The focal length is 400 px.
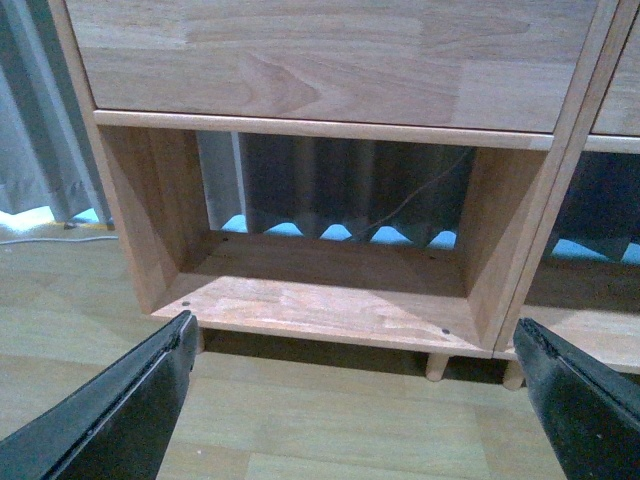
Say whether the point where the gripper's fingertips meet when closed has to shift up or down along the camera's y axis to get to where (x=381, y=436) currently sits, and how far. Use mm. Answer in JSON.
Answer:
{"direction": "down", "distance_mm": 286}

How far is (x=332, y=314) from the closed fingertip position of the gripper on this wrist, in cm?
60.5

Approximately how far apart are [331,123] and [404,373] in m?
0.497

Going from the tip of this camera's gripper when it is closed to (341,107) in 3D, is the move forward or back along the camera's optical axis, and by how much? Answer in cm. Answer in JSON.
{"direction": "forward", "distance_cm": 34.9}

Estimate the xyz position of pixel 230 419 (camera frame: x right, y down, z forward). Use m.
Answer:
(-0.147, 0.288, 0.657)

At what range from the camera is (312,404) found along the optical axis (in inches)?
26.94

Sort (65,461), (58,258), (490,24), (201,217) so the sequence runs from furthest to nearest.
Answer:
(58,258) > (201,217) > (490,24) > (65,461)

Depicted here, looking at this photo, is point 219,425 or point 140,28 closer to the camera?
point 140,28

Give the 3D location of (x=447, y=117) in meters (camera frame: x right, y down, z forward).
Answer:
(0.142, -0.142, 0.442)

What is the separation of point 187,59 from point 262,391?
1.759 ft

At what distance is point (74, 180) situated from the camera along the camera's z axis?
41.85 inches

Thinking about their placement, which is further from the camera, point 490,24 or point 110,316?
point 110,316

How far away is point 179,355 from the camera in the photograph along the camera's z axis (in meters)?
0.089

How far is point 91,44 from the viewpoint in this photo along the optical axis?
1.523 feet

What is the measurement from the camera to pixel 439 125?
449 mm

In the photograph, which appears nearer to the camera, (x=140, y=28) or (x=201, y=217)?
(x=140, y=28)

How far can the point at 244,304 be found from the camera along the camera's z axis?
71.7 centimetres

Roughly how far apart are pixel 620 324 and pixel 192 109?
75.1 centimetres

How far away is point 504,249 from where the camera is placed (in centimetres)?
56.8

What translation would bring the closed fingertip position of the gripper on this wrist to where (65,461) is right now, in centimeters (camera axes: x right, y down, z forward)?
(-4.6, 1.0, -4.4)

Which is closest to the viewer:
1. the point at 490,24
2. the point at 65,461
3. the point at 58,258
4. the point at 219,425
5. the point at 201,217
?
the point at 65,461

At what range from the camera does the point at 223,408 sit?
0.673 m

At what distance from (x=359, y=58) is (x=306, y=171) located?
466 mm

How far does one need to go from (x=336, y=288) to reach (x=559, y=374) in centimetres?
68.1

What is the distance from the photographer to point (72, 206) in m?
1.093

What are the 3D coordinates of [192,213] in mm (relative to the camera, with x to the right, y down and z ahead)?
(-257, -64, 806)

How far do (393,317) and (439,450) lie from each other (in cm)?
21.7
